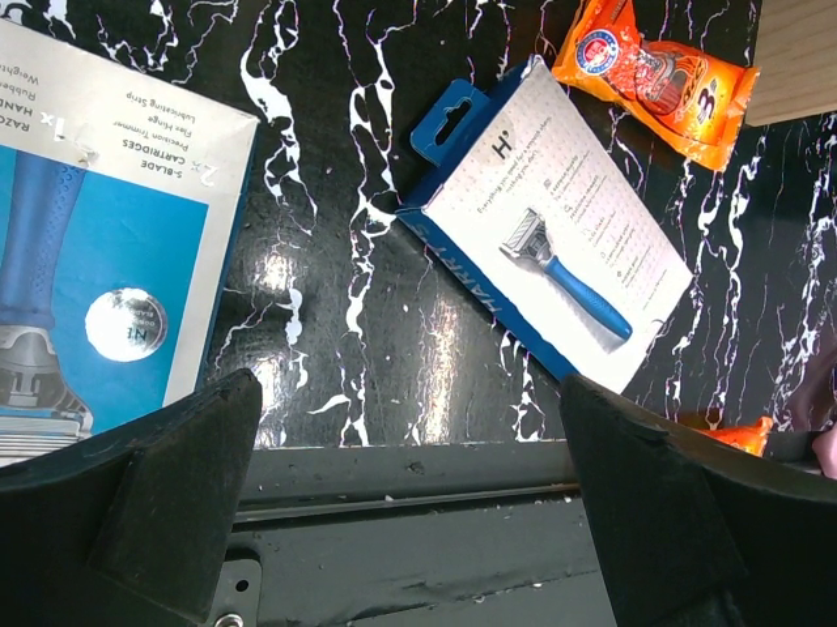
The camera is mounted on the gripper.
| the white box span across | 11.8 centimeters |
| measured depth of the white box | 29.4 centimeters |
